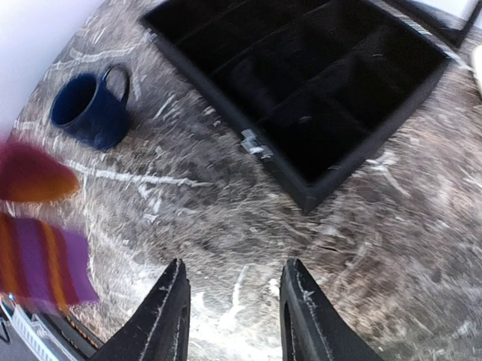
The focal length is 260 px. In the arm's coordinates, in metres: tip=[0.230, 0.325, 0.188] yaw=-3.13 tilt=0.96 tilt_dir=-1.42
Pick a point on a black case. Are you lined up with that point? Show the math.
Black case: pixel (315, 80)
Going straight down, the gripper lands at: (270, 270)
Error right in the picture: about 0.056 m
Error up in the picture: about 0.175 m
Picture right, in the arm's axes = (cos(yaw), sin(yaw)) = (cos(-3.13), sin(-3.13)) = (-1.000, -0.012)
Picture up, in the arm's axes = (-sin(yaw), cos(yaw)) = (0.012, -1.000)
Move = error right * picture right + error up * picture up = 0.056 * (-1.000, -0.012) + 0.175 * (0.012, -1.000) = (-0.054, -0.176) m
Goal = tip + move = (0.230, 0.325) + (-0.054, -0.176) = (0.176, 0.149) m
Distance to move = sqrt((-0.054)^2 + (-0.176)^2) = 0.184 m
Lined up (within 0.02 m)? 0.184 >= 0.02, so no
